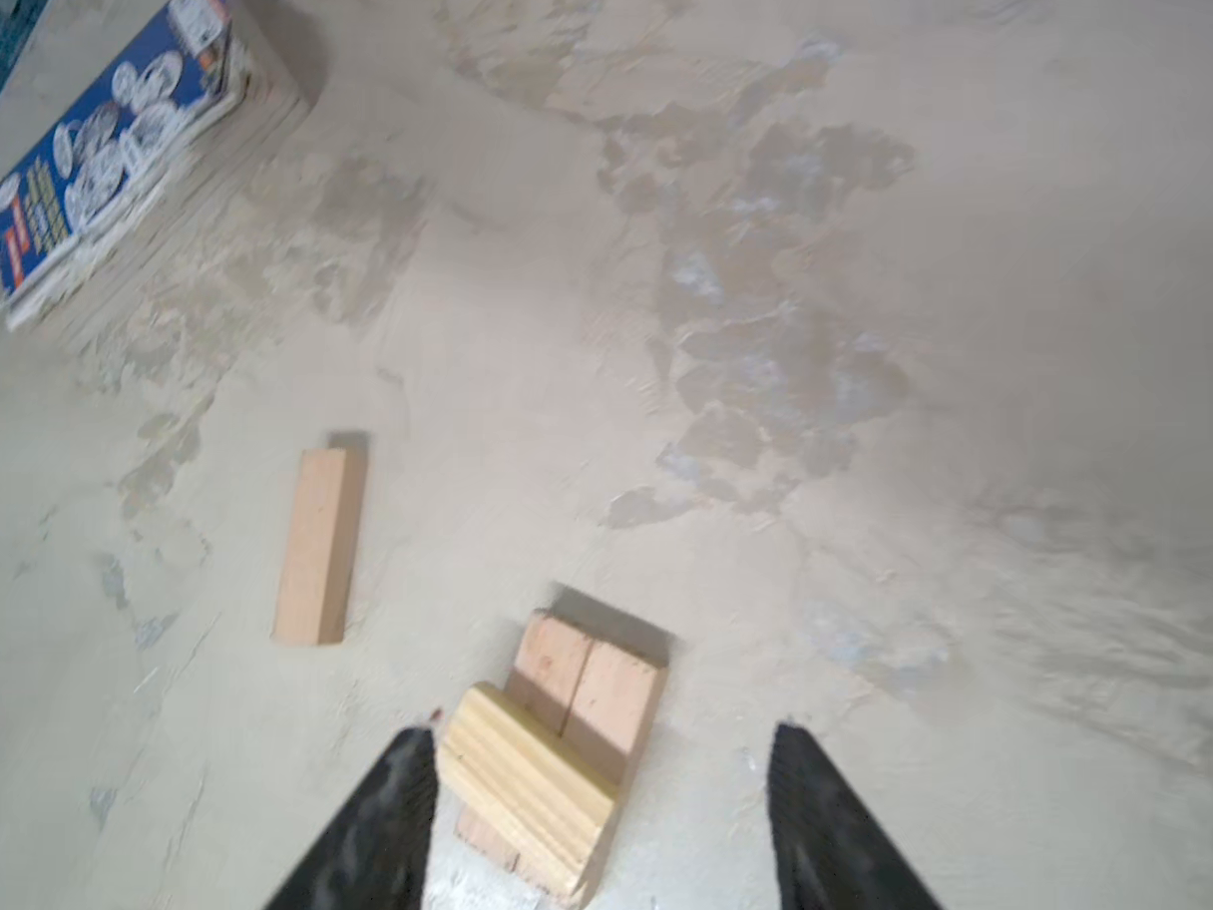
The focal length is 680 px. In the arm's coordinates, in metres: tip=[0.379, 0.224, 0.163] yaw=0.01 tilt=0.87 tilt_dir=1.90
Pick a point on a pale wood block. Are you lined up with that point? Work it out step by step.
Pale wood block: at (316, 577)
Where the gripper would land, going straight down: (748, 700)
Error right in the image ≈ -0.170 m
Error up in the image ≈ 0.043 m
Image right, in the arm's axes = (cos(yaw), sin(yaw)) = (cos(0.01), sin(0.01)) = (1.000, 0.010)
Image up, in the arm's axes = (-sin(yaw), cos(yaw)) = (-0.010, 1.000)
Move = error right * image right + error up * image up = -0.170 * (1.000, 0.010) + 0.043 * (-0.010, 1.000) = (-0.170, 0.041) m
Target = tip + move = (0.379, 0.224) + (-0.170, 0.041) = (0.209, 0.265) m
Length of the move = sqrt((-0.170)^2 + 0.041^2) = 0.175 m
Lined up (within 0.02 m)? 0.175 >= 0.02, so no
